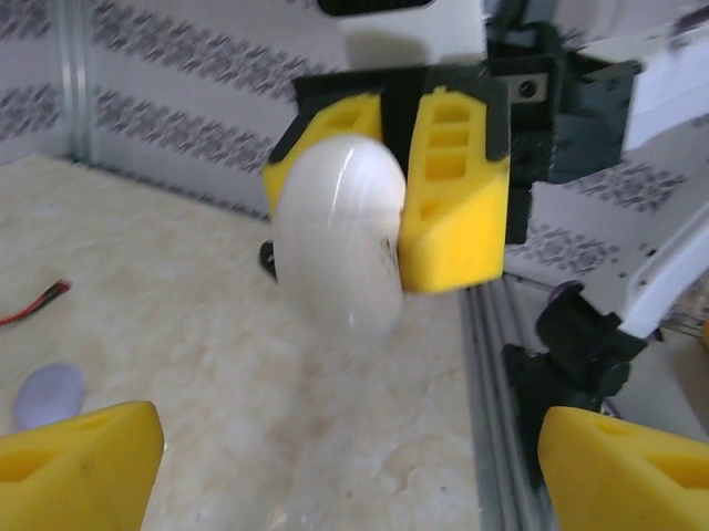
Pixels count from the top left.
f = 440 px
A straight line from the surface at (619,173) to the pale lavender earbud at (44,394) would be seventy-five centimetres long.
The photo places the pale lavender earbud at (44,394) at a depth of thirty-three centimetres.
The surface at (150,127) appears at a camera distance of seventy-three centimetres.
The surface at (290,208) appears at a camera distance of nine centimetres.
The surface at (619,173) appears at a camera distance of sixty-five centimetres.
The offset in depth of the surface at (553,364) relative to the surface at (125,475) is thirty-seven centimetres.
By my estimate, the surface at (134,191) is sixty-seven centimetres from the camera.
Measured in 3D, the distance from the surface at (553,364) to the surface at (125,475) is forty-six centimetres.
